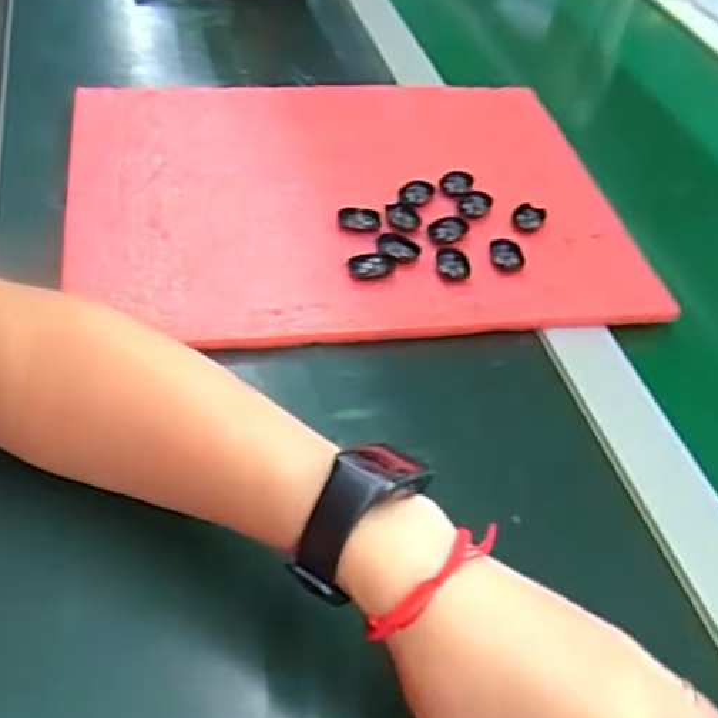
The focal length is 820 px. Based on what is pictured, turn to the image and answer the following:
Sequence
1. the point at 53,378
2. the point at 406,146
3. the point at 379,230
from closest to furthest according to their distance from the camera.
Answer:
the point at 53,378
the point at 379,230
the point at 406,146

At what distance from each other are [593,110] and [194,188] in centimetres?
69.7

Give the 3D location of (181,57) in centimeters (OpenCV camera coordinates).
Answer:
(-18.5, -31.5, 84.0)

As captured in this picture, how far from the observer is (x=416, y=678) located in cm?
27.0

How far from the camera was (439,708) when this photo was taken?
0.268 metres

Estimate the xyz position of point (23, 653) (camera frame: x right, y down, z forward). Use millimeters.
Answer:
(-129, 113, 318)

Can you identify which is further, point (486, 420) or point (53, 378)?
point (486, 420)

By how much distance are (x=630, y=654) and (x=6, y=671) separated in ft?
0.736

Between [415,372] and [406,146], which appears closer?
[415,372]

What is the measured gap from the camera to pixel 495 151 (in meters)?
0.551

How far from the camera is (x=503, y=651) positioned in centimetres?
26.2

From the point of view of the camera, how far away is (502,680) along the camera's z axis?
10.12 inches

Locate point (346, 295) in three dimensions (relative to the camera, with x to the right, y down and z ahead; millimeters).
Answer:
(-7, -36, 461)

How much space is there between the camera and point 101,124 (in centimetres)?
54.3

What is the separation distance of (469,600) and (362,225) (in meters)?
0.279

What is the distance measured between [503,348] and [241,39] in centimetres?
49.7

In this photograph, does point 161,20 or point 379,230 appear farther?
point 161,20

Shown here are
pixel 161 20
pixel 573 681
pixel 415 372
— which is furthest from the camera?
pixel 161 20

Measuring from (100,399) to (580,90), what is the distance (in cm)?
90.9

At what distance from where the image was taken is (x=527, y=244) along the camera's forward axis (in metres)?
0.515

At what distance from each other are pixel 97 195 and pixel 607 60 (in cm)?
71.4

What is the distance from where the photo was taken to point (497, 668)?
258 millimetres

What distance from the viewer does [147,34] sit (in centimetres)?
85.0
